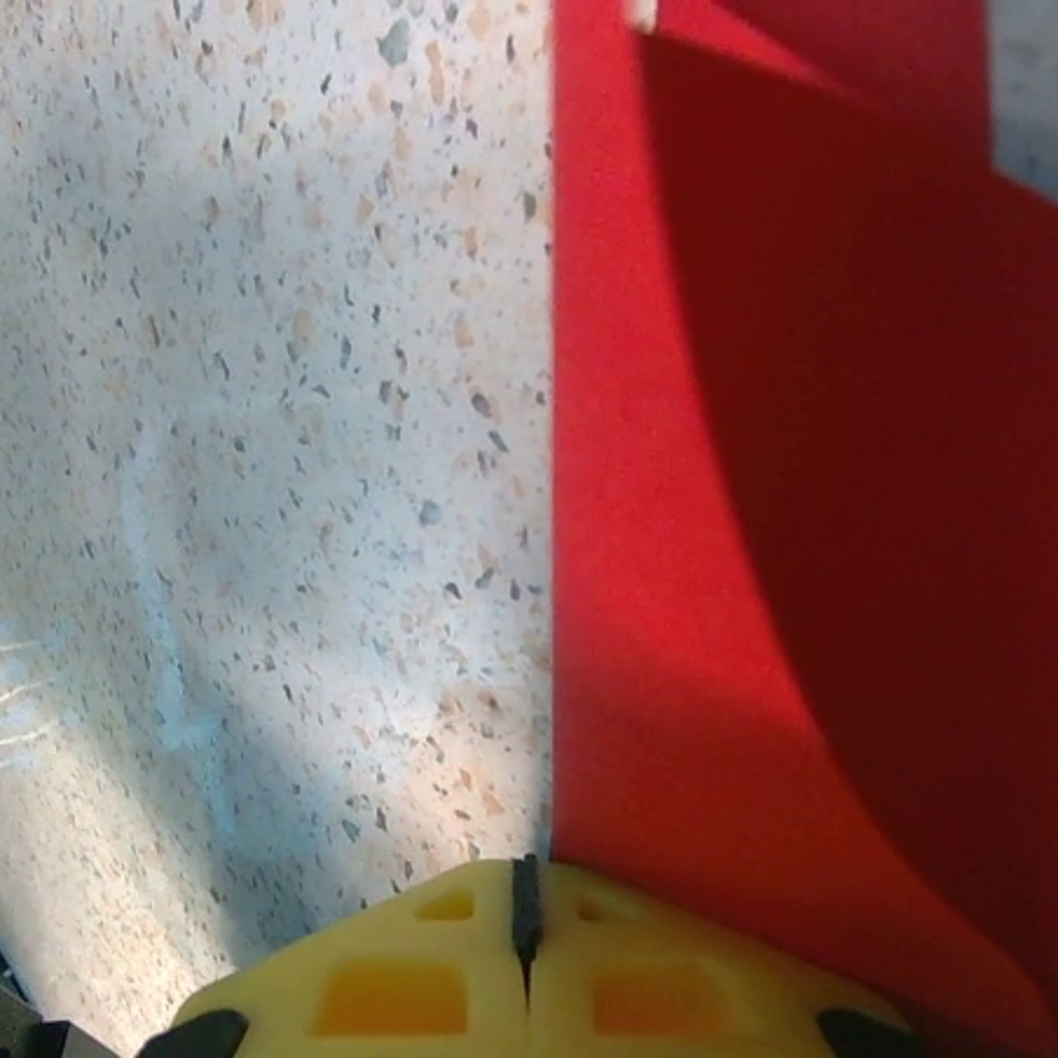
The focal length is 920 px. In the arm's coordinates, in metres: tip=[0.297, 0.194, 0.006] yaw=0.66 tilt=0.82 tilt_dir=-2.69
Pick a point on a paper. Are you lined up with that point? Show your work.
Paper: at (820, 518)
Where the gripper would land if lowered vertically: (547, 902)
Gap right in the image ≈ 0.028 m
Gap up in the image ≈ 0.046 m
Image right, in the arm's axes = (cos(yaw), sin(yaw)) = (cos(0.66), sin(0.66)) = (0.790, 0.613)
Image up, in the arm's axes = (-sin(yaw), cos(yaw)) = (-0.613, 0.790)
Move = gap right × image right + gap up × image up = 0.028 × (0.790, 0.613) + 0.046 × (-0.613, 0.790) = (-0.006, 0.054) m
New position = tip + move = (0.297, 0.194) + (-0.006, 0.054) = (0.291, 0.248) m
Distance to move = √((-0.006)² + 0.054²) = 0.054 m
Lined up (within 0.02 m)? 0.054 ≥ 0.02, so no
